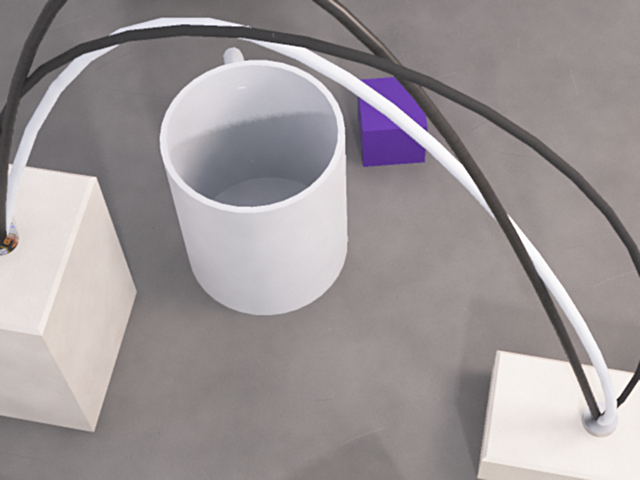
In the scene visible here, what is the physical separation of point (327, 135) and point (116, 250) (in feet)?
0.409

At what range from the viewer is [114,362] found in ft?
2.137

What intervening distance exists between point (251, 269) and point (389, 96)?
0.142 meters

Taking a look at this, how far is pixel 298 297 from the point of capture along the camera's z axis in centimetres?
65.6

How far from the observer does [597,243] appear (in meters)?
0.682

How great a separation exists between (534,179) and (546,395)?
0.151 metres

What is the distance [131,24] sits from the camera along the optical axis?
0.772m

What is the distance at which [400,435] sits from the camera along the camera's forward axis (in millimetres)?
629

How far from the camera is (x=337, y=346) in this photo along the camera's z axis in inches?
25.80

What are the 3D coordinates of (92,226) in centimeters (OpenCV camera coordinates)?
(-10.9, -0.6, 57.8)

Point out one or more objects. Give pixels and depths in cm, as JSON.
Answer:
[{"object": "cube", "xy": [386, 134], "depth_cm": 68.5}]

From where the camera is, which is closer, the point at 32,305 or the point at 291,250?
the point at 32,305

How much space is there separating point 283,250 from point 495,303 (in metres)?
0.132

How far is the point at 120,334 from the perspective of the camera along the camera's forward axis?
0.654 m

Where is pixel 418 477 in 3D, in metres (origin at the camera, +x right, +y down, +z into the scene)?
(0.050, 0.121, 0.617)

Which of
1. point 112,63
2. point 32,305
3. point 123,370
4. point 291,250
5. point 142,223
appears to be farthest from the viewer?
point 112,63

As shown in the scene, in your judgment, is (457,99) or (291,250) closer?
(457,99)

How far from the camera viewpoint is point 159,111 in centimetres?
73.7
